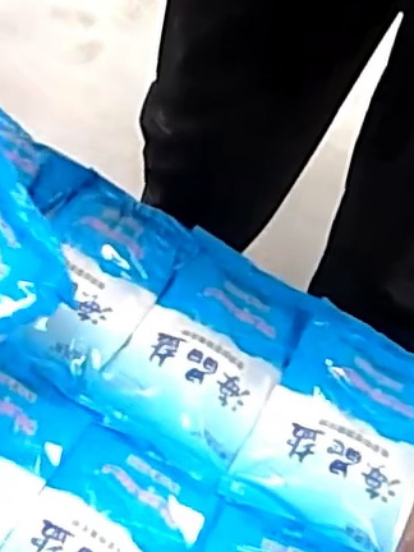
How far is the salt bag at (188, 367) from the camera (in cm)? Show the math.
Edge pixels: (249, 261), (144, 425)
Physical size ≈ 14.1 cm
Size in the image = √((249 - 144)² + (425 - 261)²) = 195 px
Focal length ≈ 830 px
Depth = focal length × physical size / size in the image = 830 × 14.1 / 195 = 60.0 cm
